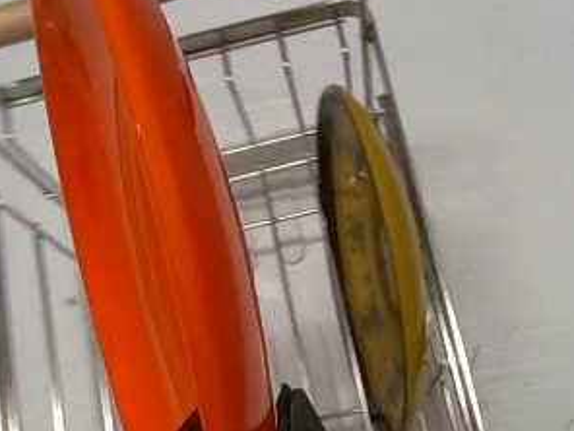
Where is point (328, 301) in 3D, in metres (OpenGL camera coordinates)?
(0.023, -0.048, -0.414)

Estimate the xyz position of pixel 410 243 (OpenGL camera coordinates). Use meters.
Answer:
(0.041, -0.010, -0.255)

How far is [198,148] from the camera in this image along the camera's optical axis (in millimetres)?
105

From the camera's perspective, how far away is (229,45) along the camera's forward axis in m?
0.327

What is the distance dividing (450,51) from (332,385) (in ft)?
0.704

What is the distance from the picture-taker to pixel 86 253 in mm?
225

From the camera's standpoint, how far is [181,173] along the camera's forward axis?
101 millimetres

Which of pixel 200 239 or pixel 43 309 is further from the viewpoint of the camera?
pixel 43 309

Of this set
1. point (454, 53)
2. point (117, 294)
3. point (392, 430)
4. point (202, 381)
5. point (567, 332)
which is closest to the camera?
point (202, 381)

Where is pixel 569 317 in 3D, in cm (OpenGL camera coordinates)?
(15.2, -5.5, -40.4)

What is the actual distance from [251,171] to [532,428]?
210 mm

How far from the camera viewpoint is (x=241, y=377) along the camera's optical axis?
0.100 meters

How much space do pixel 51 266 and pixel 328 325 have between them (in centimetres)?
17.3

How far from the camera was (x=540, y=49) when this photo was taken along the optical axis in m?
0.464

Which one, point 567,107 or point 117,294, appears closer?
point 117,294

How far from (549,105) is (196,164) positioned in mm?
388

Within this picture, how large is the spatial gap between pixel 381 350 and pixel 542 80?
20.2 centimetres

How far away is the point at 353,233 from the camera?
0.382 m

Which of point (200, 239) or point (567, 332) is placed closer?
point (200, 239)

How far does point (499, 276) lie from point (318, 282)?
9.9cm

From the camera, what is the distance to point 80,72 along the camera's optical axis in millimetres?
196

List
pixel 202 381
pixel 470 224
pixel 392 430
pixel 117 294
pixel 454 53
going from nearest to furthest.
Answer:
pixel 202 381 → pixel 117 294 → pixel 392 430 → pixel 470 224 → pixel 454 53

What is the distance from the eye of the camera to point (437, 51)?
0.473 m
